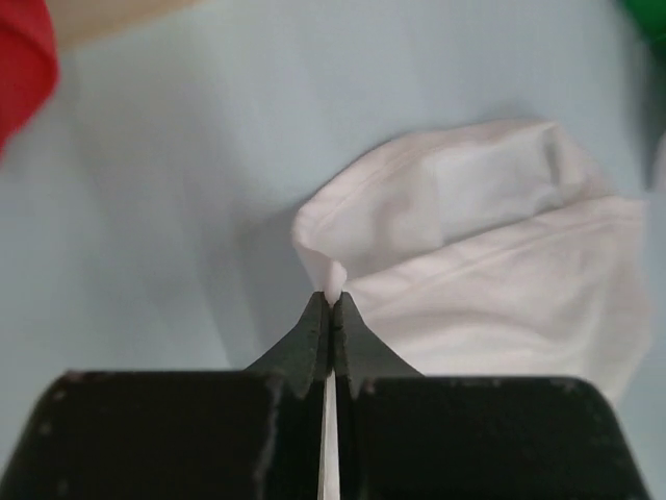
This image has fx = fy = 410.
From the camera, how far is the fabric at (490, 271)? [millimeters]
Approximately 239 mm.
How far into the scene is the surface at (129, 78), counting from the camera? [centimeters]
Close to 17.8 cm.
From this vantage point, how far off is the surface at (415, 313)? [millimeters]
The camera is 220 mm from the surface at (415, 313).
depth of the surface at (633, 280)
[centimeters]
About 28.2 cm from the camera.
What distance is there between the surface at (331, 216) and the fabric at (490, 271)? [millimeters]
approx 102 mm
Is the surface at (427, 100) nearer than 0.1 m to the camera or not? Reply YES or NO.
NO
